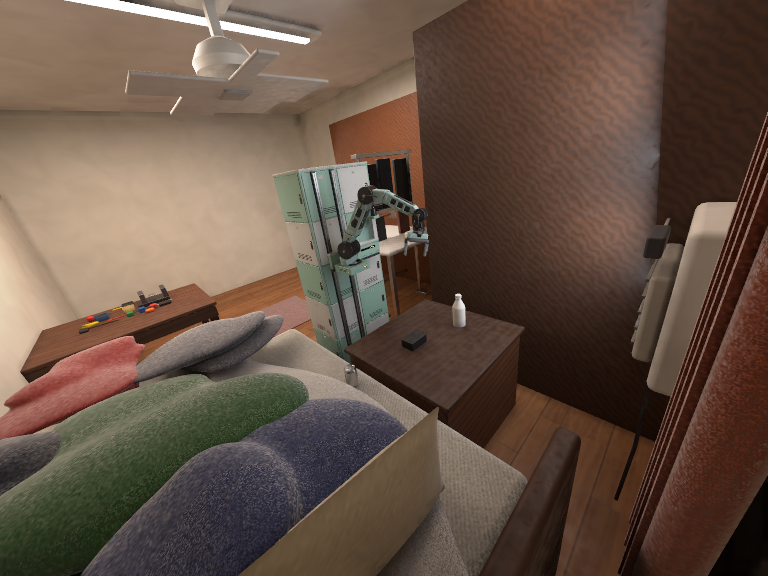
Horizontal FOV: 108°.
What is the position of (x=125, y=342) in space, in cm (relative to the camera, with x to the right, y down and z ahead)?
(-153.1, 32.3, 166.7)

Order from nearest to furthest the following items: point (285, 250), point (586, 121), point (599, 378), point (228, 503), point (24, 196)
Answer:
point (228, 503), point (586, 121), point (599, 378), point (24, 196), point (285, 250)

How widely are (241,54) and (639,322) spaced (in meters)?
2.495

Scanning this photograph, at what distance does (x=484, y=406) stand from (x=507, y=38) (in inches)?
76.95

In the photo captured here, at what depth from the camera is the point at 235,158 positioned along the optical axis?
189.43 inches

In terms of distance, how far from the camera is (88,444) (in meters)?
0.913

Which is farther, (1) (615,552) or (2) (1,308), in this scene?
(2) (1,308)

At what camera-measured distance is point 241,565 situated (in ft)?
1.675

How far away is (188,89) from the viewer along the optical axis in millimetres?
1676

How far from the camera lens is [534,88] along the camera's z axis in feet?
4.709

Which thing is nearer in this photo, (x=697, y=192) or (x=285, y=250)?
(x=697, y=192)

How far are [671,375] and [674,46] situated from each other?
1252mm

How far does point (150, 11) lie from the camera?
175.8cm

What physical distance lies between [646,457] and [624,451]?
0.095m

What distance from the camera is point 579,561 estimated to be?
3.972 feet

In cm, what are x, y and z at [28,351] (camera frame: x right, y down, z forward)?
(-273.4, 48.8, 216.5)

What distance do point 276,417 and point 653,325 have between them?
55.55 inches

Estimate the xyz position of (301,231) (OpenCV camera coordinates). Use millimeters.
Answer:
(-565, -387, 1929)

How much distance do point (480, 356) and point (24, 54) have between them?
4.009 m

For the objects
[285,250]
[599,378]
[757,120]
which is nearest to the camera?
[757,120]

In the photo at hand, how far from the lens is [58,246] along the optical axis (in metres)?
3.639

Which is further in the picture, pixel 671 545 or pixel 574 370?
pixel 574 370

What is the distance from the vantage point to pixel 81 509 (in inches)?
28.03
